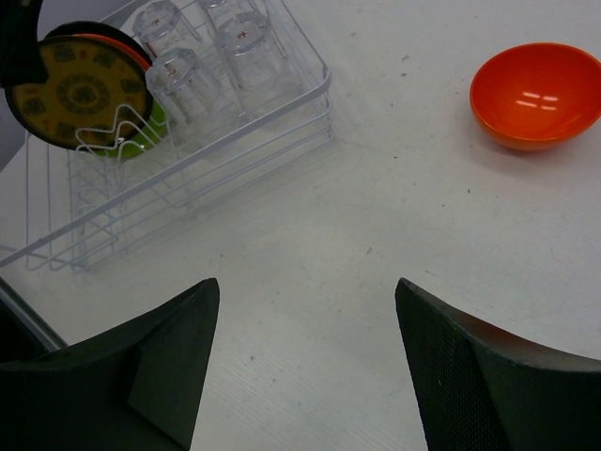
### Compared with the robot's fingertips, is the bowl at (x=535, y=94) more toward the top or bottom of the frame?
Top.

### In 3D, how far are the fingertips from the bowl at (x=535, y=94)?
About 0.344 meters.

